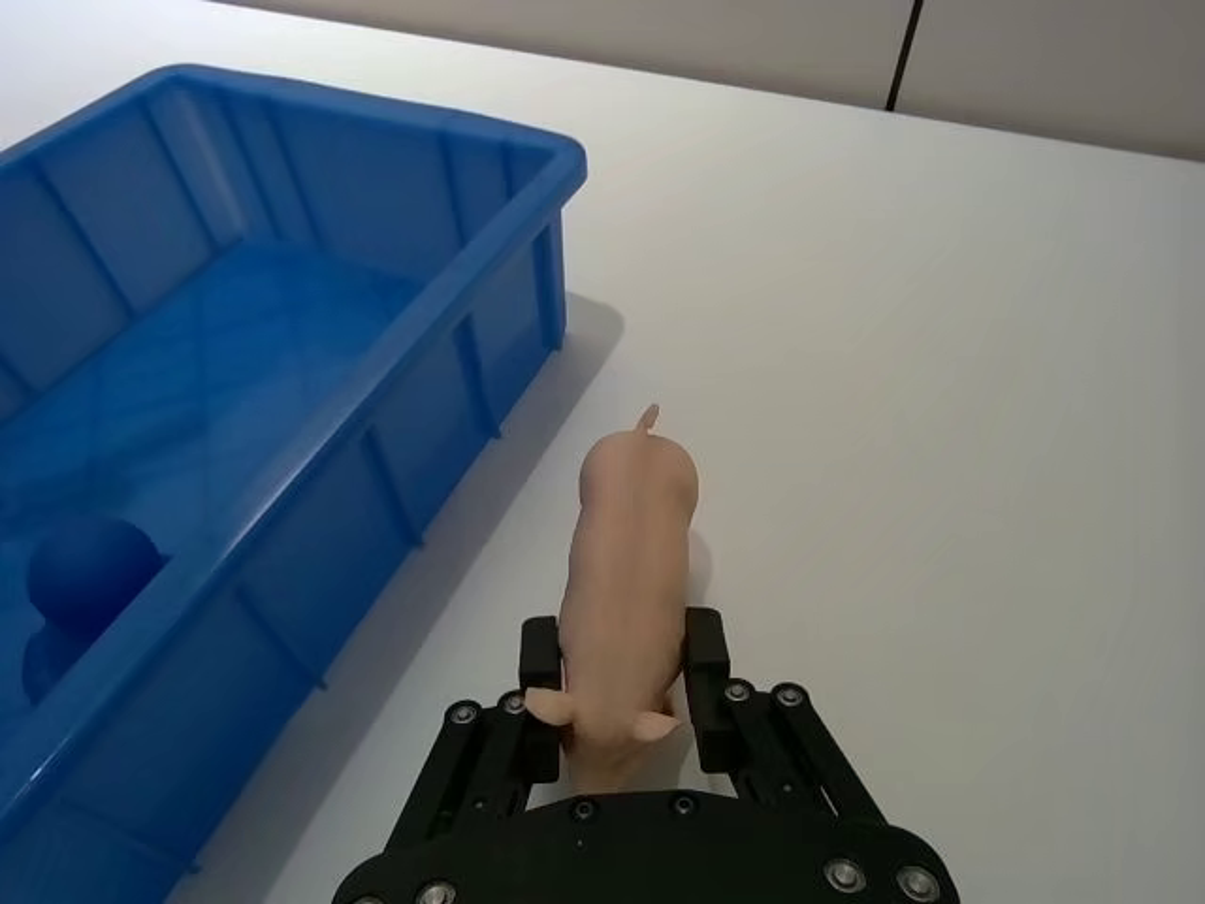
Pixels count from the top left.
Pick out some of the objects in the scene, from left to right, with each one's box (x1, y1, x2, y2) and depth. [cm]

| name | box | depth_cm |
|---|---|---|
| blue plastic bin | [0, 68, 586, 904] | 28.6 |
| blue ball | [26, 516, 164, 640] | 16.8 |

